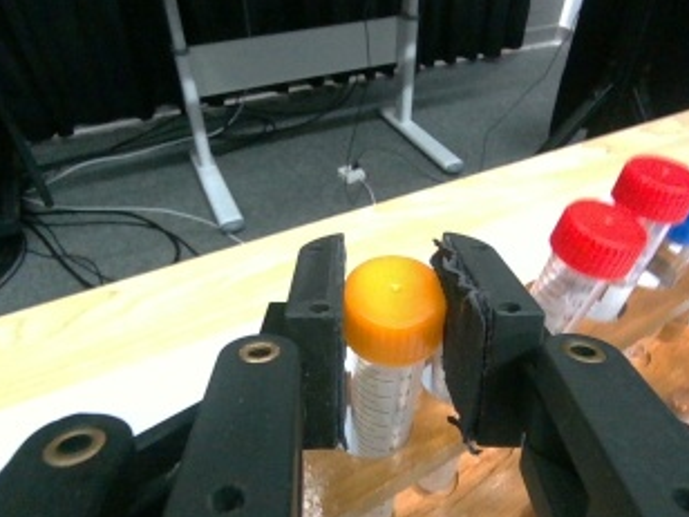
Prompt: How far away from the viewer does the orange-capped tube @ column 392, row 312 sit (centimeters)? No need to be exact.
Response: 9 centimeters

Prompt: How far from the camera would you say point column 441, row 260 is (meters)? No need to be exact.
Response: 0.10 meters

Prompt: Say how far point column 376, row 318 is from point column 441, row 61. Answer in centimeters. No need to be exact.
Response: 245 centimeters

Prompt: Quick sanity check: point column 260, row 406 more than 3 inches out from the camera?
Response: no

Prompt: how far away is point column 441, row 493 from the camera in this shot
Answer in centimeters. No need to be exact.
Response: 18 centimeters

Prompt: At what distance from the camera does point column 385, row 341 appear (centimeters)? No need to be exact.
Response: 9 centimeters

